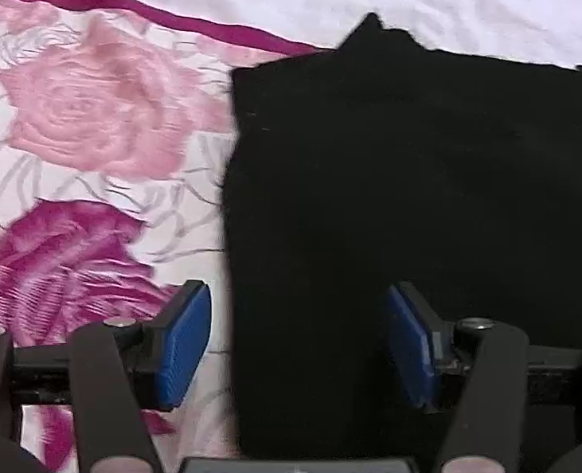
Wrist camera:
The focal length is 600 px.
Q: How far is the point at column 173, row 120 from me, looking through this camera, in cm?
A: approx. 26.4cm
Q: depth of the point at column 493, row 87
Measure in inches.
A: approx. 12.0in
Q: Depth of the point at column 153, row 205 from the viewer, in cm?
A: approx. 22.9cm
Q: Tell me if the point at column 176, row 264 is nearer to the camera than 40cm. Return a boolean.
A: true
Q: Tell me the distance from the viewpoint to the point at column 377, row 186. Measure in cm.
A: approx. 24.2cm
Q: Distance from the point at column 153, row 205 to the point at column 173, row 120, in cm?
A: approx. 5.4cm
